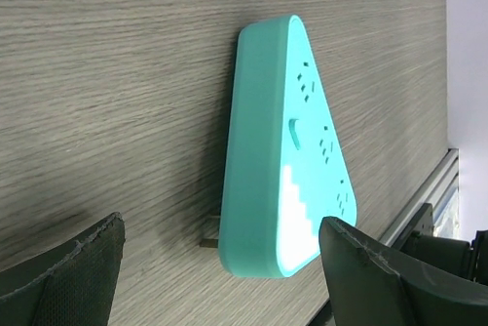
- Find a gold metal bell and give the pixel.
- I can't find the gold metal bell in this picture.
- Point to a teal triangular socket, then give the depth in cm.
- 286,146, 18.1 cm
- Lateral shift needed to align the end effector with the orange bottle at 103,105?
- I can't find the orange bottle in this picture.
